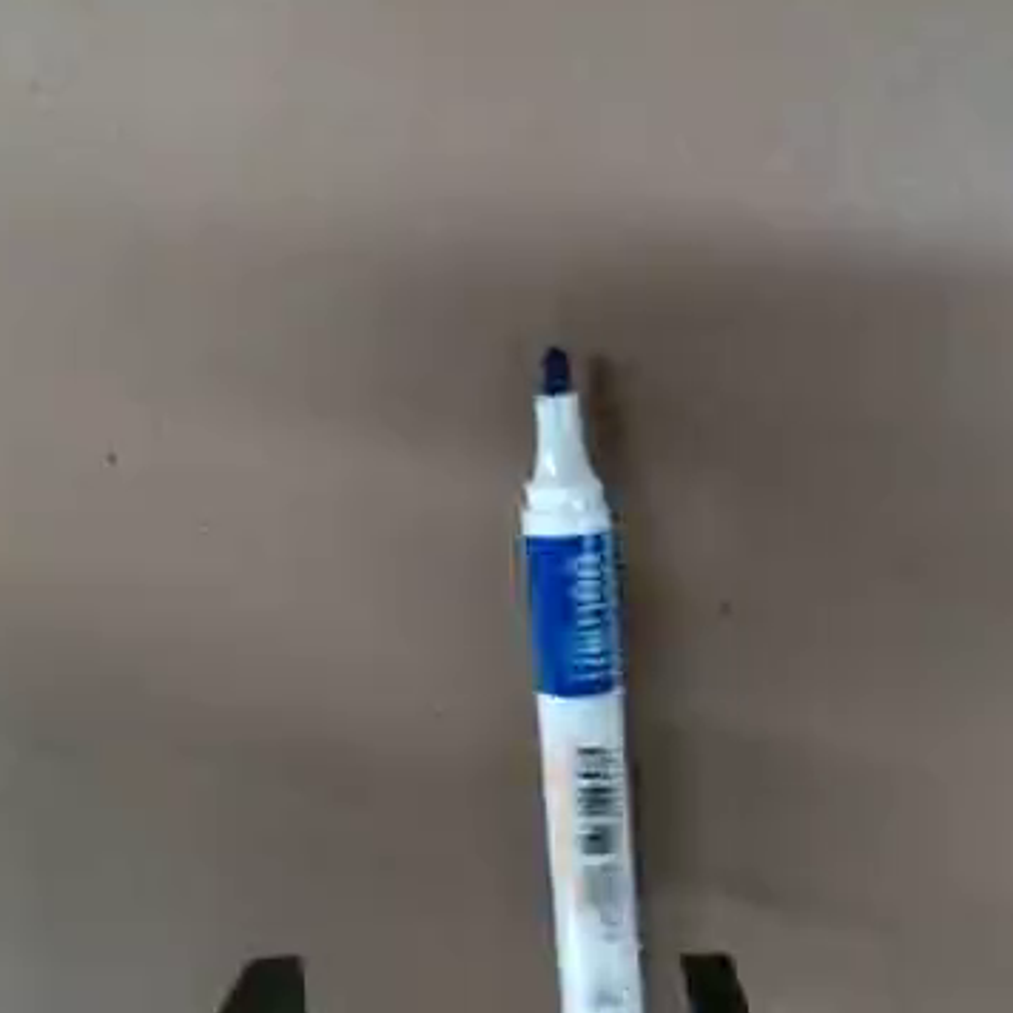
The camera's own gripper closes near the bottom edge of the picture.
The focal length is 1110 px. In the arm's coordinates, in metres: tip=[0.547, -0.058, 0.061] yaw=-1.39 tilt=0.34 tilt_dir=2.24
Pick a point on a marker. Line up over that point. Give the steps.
Marker: at (576, 721)
Where the gripper would land: (587, 848)
Offset right in the picture ≈ -0.002 m
Offset up in the picture ≈ 0.024 m
Picture right, in the arm's axes = (cos(yaw), sin(yaw)) = (cos(-1.39), sin(-1.39)) = (0.180, -0.984)
Picture up, in the arm's axes = (-sin(yaw), cos(yaw)) = (0.984, 0.180)
Move = offset right × picture right + offset up × picture up = -0.002 × (0.180, -0.984) + 0.024 × (0.984, 0.180) = (0.023, 0.006) m
Target = tip + move = (0.547, -0.058) + (0.023, 0.006) = (0.570, -0.052) m
Length of the move = √(0.023² + 0.006²) = 0.024 m
Lined up to begin with (within 0.02 m)? 0.024 ≥ 0.02, so no
